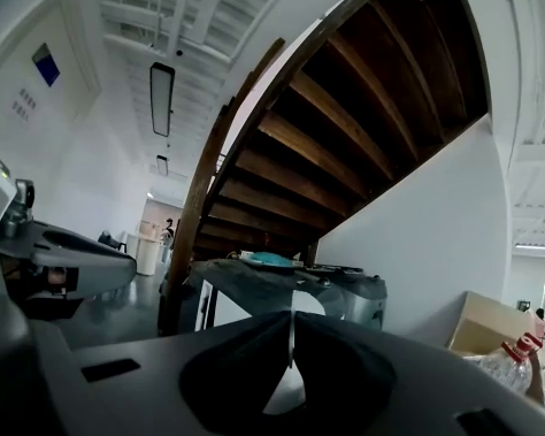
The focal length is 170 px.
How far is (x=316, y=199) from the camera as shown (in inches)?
55.19

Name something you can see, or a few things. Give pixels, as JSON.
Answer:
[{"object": "bottle", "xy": [507, 362]}]

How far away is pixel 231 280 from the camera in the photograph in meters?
0.54

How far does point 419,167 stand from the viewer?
113.8 centimetres

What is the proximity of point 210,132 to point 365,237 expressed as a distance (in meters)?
1.70

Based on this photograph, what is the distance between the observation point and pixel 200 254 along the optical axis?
1833mm

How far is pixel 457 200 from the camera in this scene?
86.4cm

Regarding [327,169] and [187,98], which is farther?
[187,98]

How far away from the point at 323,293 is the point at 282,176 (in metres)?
0.92

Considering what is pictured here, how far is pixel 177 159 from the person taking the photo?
349.0 centimetres

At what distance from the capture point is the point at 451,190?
0.91 m

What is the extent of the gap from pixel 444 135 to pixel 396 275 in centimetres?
122.5

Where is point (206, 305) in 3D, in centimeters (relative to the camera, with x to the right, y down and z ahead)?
(-23.2, 29.4, 54.4)

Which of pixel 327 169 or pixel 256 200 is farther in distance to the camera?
pixel 256 200

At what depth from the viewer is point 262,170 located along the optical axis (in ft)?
3.79

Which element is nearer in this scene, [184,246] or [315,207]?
[184,246]

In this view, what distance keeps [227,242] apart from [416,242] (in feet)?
5.90

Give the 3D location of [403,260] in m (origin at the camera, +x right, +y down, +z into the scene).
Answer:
(1.030, 0.333, 1.123)
